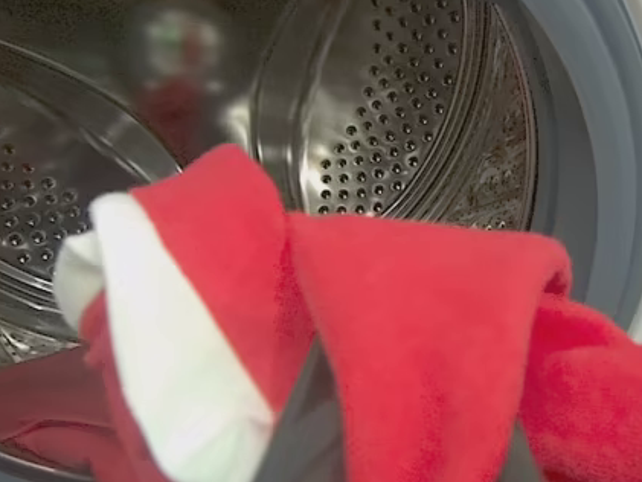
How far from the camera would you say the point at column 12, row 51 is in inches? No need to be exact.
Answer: 21 in
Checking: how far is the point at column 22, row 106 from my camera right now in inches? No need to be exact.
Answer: 21 in
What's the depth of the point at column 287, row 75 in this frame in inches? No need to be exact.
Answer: 22 in
